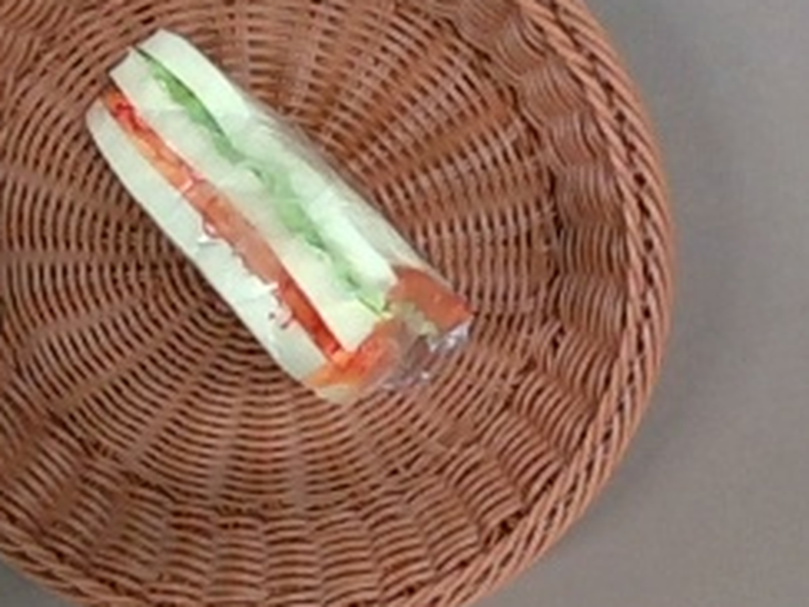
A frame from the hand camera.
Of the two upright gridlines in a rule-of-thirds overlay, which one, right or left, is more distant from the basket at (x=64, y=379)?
right

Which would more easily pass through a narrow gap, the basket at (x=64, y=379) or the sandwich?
the sandwich

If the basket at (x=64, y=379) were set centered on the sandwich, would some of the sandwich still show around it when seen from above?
no

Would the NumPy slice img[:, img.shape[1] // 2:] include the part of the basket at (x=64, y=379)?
no

